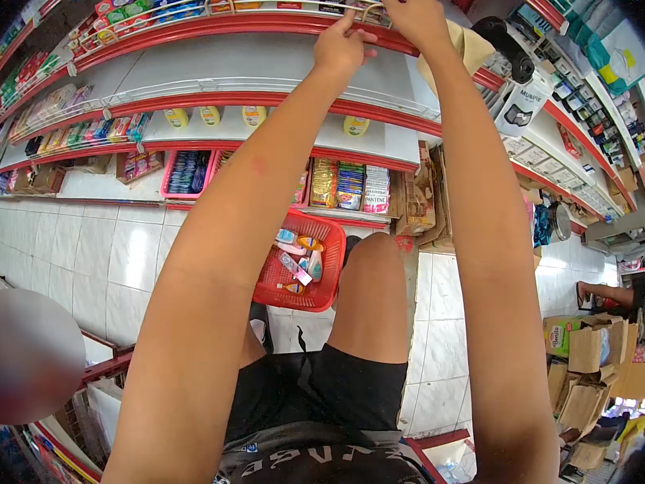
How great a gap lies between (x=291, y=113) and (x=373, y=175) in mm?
749

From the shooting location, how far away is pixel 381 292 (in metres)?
0.395

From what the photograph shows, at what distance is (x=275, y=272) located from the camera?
93.5cm

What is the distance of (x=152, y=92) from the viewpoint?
378 millimetres

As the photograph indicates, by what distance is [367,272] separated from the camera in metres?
0.408

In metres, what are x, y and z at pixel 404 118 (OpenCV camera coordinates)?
(0.181, -0.272, 0.476)

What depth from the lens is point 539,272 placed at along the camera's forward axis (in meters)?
1.191

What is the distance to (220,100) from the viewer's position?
1.448 feet

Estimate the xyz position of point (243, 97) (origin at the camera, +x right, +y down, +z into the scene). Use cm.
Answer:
(-16.6, -30.7, 44.1)

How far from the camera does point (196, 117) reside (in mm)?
618

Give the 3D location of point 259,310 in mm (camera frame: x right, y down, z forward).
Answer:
(-231, 251, 868)

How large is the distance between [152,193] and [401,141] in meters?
0.935

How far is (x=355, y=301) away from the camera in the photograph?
407mm

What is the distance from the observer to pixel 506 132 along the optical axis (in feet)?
1.560
